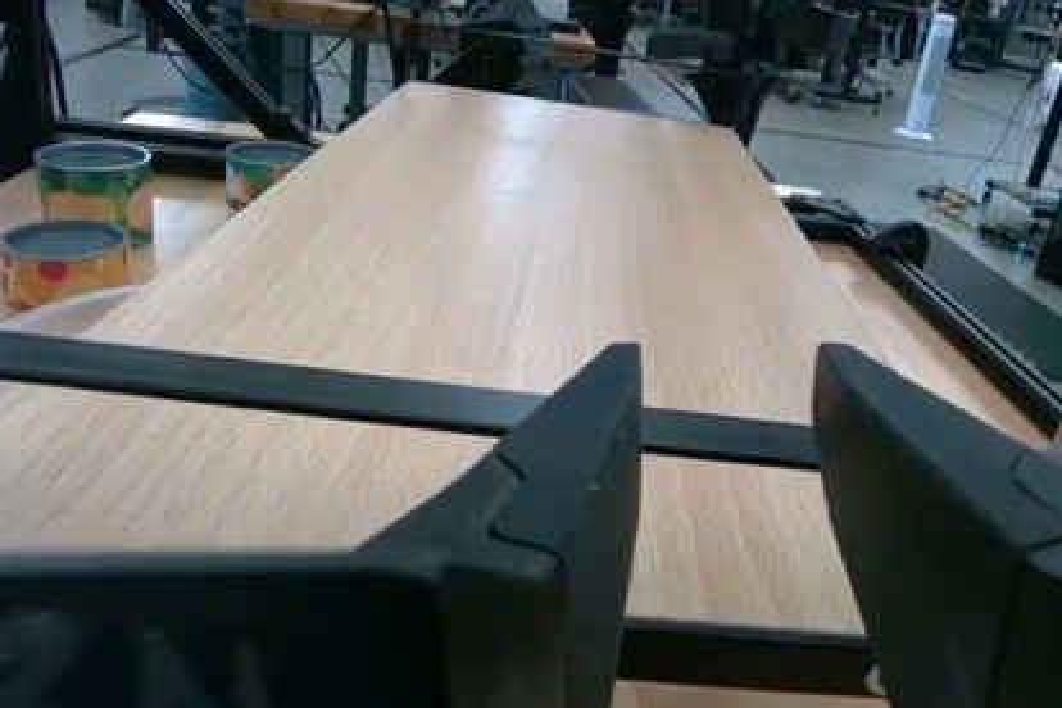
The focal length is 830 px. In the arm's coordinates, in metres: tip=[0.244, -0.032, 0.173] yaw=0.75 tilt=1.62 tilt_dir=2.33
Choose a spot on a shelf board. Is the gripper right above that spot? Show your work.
Shelf board: at (429, 280)
Spot straight below the gripper: (678, 668)
Offset right in the image ≈ -0.070 m
Offset up in the image ≈ 0.127 m
Image right, in the arm's axes = (cos(yaw), sin(yaw)) = (cos(0.75), sin(0.75)) = (0.732, 0.682)
Image up, in the arm's axes = (-sin(yaw), cos(yaw)) = (-0.682, 0.732)
Move = offset right × image right + offset up × image up = -0.070 × (0.732, 0.682) + 0.127 × (-0.682, 0.732) = (-0.138, 0.045) m
Goal = tip + move = (0.244, -0.032) + (-0.138, 0.045) = (0.106, 0.013) m
Length of the move = √((-0.138)² + 0.045²) = 0.145 m
Lined up (within 0.02 m)? 0.145 ≥ 0.02, so no
